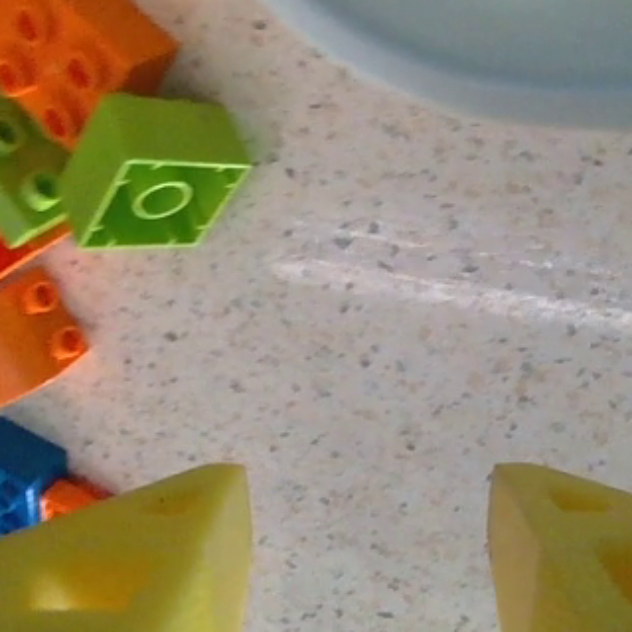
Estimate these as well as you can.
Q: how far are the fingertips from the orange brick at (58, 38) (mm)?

Around 128 mm.

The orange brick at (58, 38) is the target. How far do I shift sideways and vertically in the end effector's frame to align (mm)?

Left: 69 mm; up: 31 mm.

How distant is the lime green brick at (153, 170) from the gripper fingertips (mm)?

Around 100 mm.

